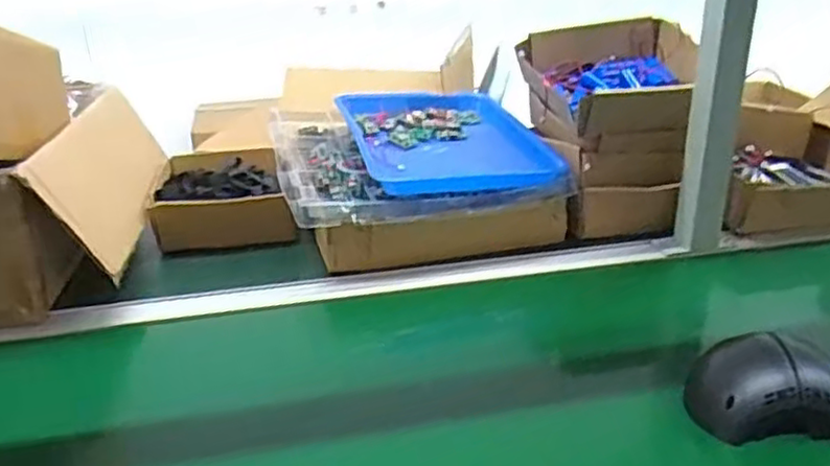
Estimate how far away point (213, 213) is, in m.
0.968
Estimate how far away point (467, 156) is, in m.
0.975
